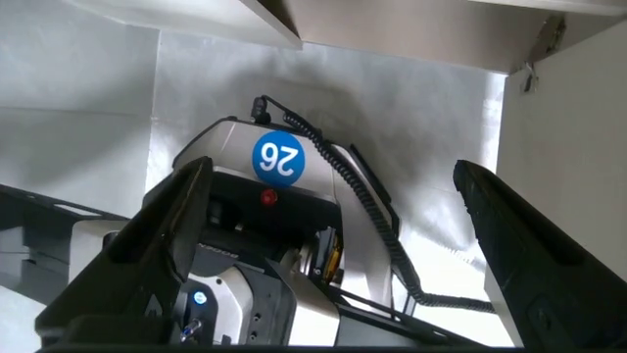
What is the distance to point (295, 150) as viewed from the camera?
1.832ft

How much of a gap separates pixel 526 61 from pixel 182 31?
755 mm

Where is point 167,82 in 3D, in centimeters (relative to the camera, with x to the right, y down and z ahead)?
(-39.6, -25.3, 87.1)

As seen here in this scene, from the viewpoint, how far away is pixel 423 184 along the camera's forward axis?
0.743 m

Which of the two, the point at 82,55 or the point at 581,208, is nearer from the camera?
the point at 581,208

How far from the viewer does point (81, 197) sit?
2.581 feet

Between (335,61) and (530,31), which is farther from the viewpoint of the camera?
(335,61)

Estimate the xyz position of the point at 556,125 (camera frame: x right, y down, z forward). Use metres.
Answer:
(0.298, -0.061, 0.387)

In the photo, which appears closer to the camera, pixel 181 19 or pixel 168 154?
pixel 181 19

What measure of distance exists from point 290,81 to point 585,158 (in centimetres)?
61.1

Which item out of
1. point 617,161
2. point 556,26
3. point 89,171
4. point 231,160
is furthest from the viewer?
point 89,171

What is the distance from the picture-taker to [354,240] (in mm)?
556

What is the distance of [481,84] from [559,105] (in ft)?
1.063

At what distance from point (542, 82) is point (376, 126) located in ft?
1.167

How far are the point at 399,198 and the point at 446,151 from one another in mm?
150

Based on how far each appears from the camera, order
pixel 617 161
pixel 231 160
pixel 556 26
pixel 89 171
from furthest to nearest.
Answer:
pixel 89 171, pixel 231 160, pixel 556 26, pixel 617 161

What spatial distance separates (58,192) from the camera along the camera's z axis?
0.729 meters

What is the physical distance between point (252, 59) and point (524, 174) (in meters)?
0.640

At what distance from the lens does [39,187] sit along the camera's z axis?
0.691 meters

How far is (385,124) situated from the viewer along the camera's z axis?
75.1 cm

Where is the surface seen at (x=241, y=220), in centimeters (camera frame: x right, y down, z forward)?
(-13.8, 8.7, 62.5)

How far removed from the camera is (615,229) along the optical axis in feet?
0.876

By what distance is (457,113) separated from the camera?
70.7cm
